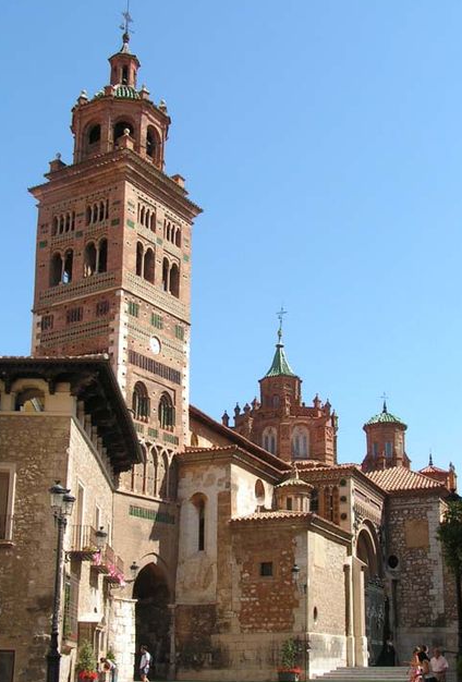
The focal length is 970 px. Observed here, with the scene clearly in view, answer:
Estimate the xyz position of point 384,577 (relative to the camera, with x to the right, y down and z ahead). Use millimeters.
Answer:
(7830, 12122, 49708)

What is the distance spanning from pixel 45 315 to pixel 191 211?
28.5ft

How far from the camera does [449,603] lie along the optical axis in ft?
162

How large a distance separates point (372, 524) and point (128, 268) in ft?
60.9

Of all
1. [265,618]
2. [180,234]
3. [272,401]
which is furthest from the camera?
[272,401]

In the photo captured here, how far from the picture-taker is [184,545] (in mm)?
39698

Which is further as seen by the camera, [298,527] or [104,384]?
[298,527]

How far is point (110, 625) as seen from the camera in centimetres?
3135

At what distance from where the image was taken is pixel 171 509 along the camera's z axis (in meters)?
39.8

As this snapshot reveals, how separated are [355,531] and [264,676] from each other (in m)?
11.2

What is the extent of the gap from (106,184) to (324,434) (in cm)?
3388

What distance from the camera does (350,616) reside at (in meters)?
42.0

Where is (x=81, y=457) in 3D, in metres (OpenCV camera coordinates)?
(-3.74, 2.90, 24.26)

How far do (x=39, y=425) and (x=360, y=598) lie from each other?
81.5 feet

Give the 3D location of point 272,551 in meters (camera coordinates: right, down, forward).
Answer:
(1.60, 8.05, 37.13)

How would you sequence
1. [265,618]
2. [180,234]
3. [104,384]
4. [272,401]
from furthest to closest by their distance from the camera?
[272,401] > [180,234] > [265,618] > [104,384]

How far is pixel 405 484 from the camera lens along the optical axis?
53.4 m

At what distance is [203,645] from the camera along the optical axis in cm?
3744

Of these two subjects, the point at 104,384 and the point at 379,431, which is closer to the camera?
the point at 104,384

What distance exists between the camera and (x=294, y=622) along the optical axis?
1400 inches

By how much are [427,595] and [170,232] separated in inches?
897

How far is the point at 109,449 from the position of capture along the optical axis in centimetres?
3103

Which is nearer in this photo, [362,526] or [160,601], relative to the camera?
[160,601]
